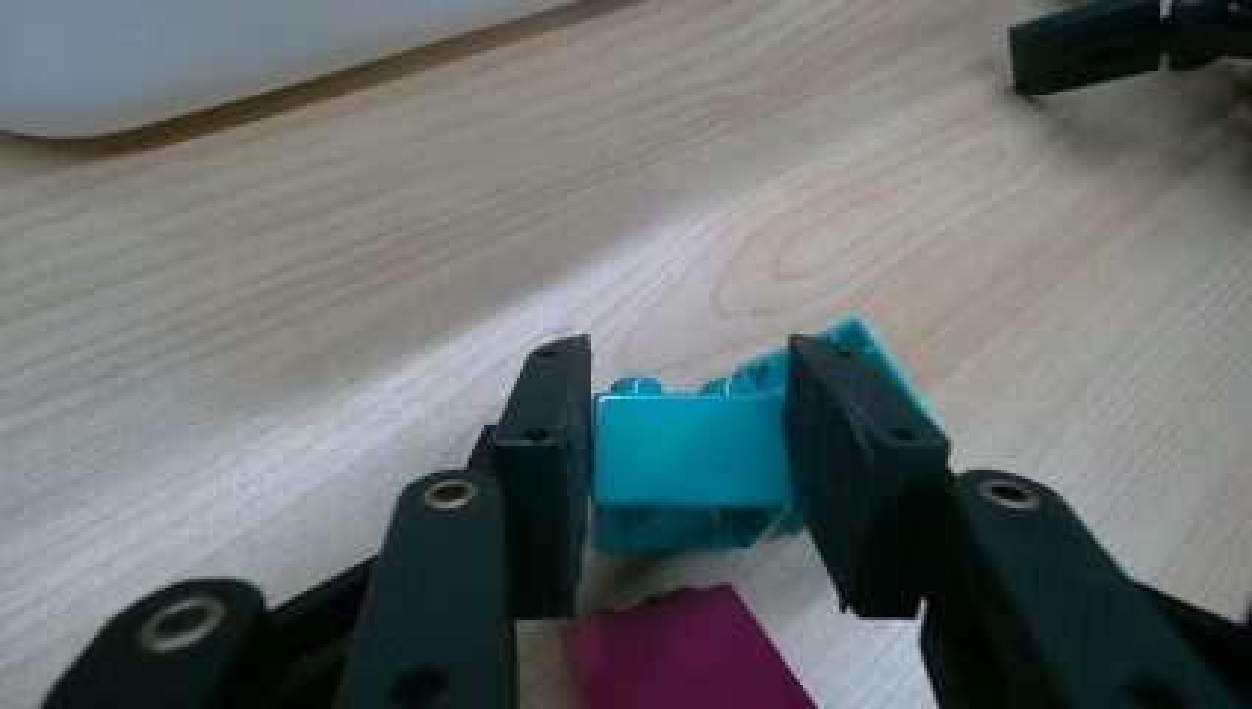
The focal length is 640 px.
width of the teal toy brick at (686, 471) in scene (inches): 1.1
the teal toy brick at (686, 471) distance to camera (inches): 3.7
the magenta brick at (683, 651) distance from viewpoint (inches): 3.9
